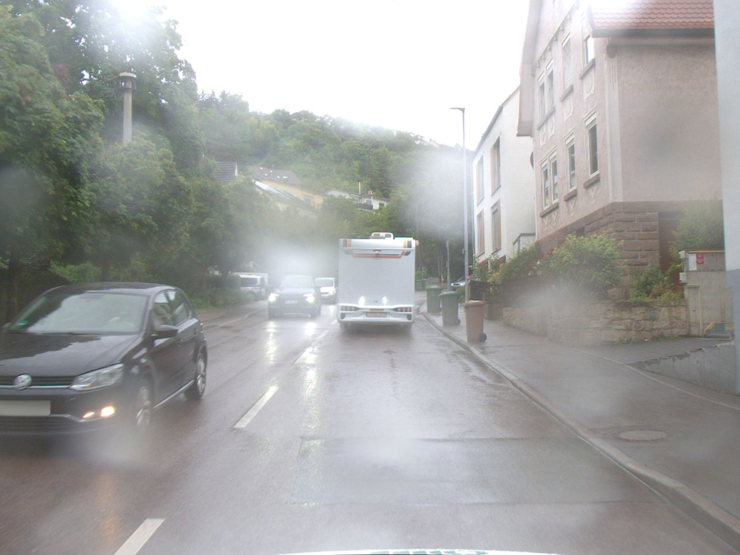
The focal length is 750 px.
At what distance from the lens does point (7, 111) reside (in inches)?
405

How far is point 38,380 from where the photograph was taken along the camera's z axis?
7.03 m

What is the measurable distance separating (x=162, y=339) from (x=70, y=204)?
316 inches

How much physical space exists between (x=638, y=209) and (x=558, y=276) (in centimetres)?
253

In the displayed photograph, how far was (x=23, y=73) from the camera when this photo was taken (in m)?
10.6

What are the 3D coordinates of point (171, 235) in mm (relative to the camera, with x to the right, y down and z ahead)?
(-6449, -1302, 24430)

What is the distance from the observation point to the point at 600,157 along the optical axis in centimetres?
1943

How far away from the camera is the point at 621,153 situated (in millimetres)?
18445

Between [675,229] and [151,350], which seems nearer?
[151,350]

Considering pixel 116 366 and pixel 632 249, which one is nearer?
pixel 116 366

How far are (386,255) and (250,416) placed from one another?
12.9 m

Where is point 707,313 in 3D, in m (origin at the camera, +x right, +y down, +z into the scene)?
(6.89, 0.70, 15.07)

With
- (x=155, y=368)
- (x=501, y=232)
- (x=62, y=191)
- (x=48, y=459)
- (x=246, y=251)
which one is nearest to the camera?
(x=48, y=459)

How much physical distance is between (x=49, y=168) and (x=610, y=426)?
8.65m

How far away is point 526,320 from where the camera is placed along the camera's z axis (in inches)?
781

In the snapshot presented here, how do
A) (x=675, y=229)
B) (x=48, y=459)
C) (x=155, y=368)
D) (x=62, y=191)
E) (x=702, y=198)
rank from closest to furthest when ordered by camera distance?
(x=48, y=459), (x=155, y=368), (x=62, y=191), (x=702, y=198), (x=675, y=229)

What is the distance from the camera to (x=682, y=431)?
23.2 feet

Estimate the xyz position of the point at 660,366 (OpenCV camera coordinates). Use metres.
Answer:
(4.74, 1.38, 12.07)

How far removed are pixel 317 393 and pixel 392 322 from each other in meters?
10.9

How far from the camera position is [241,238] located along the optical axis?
34615 millimetres

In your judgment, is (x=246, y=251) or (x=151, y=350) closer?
(x=151, y=350)

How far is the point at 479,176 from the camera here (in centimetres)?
4379

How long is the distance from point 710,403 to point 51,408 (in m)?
7.06
